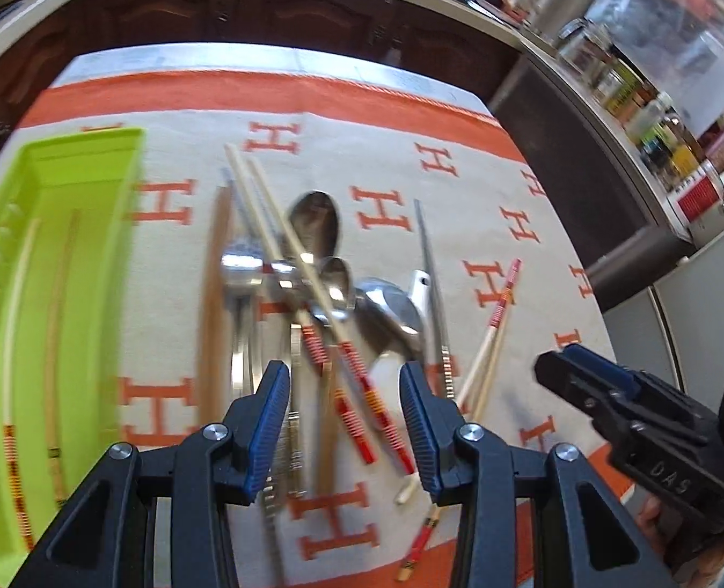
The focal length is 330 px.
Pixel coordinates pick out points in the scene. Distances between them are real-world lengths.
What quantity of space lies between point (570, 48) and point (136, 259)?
43.61 inches

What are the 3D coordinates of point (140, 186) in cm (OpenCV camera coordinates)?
(-16.9, -8.1, 20.1)

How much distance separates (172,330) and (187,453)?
13.3 centimetres

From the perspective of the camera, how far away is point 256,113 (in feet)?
0.913

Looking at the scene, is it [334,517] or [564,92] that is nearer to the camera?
[334,517]

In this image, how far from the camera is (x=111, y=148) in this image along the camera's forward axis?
0.172 m

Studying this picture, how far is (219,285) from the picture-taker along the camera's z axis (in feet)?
0.636

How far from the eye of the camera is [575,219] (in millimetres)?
630

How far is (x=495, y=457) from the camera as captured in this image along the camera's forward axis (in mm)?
69

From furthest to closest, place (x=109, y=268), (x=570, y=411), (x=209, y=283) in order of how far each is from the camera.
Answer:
(x=570, y=411) > (x=209, y=283) > (x=109, y=268)

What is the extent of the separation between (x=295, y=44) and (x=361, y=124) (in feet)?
1.656

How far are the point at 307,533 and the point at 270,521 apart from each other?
2.3cm

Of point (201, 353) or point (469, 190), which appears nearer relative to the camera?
point (201, 353)

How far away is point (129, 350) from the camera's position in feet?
0.523

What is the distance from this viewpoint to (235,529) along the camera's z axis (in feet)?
0.456

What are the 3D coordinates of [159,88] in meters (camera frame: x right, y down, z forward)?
(-0.217, -0.221, 0.255)

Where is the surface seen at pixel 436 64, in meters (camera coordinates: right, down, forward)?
(0.208, -0.613, 0.714)

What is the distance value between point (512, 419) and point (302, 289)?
188 millimetres

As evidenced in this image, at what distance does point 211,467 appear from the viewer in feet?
0.206

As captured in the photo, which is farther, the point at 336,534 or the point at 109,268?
the point at 336,534

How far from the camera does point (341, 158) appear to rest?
285 millimetres

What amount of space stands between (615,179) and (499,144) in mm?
340

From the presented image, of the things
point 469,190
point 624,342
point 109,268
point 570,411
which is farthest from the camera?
point 624,342
